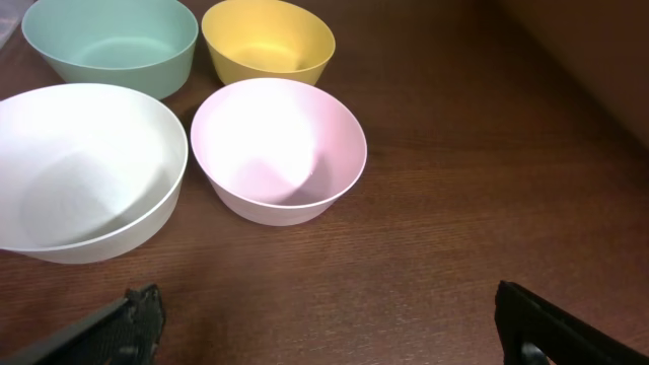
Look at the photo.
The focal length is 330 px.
### I want to know how far the teal bowl is from the camera.
The camera is 307 mm from the teal bowl.

### Depth of the pink bowl from the viewer?
Depth: 280 mm.

### Checking: how far is the point at (371, 120) from my camera right now?
I'd say 334 mm.

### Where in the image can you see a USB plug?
I can't answer that: there isn't a USB plug in the photo.

### Give a pixel on a yellow bowl, and its distance along the optical axis in mm.
(269, 42), 355 mm

